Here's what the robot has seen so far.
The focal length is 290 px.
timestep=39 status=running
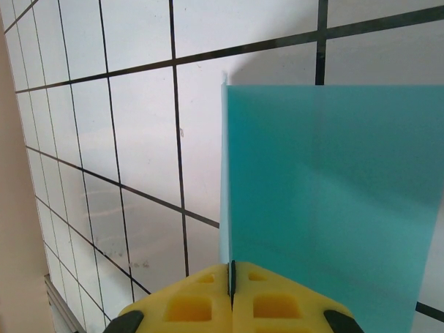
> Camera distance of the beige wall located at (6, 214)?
Around 60.3 cm
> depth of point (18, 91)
Around 52.6 cm
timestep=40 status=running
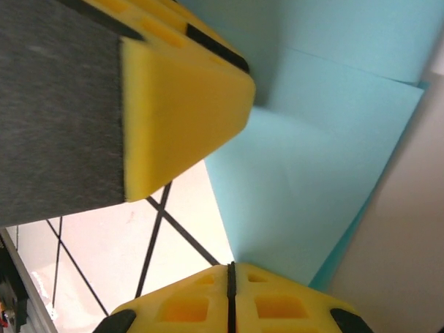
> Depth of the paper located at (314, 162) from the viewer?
Around 8.1 cm
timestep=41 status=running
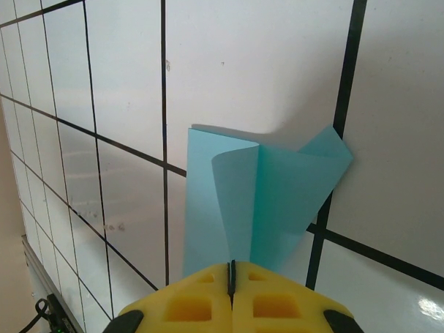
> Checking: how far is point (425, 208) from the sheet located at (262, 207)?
Around 5.7 cm
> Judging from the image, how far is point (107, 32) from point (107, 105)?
Around 4.9 cm
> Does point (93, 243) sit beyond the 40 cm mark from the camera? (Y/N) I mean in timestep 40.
N
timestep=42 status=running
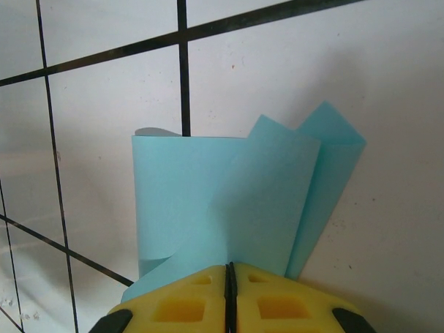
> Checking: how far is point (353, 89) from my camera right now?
Around 6.5 cm
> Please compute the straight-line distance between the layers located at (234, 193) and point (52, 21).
Around 12.7 cm
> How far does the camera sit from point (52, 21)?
Around 14.0 cm
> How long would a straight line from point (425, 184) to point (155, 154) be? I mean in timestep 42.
Around 8.3 cm
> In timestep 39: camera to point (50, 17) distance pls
Around 33.5 cm
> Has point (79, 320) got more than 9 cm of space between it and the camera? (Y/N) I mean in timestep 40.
Y
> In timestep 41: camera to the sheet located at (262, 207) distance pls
Around 12.0 cm
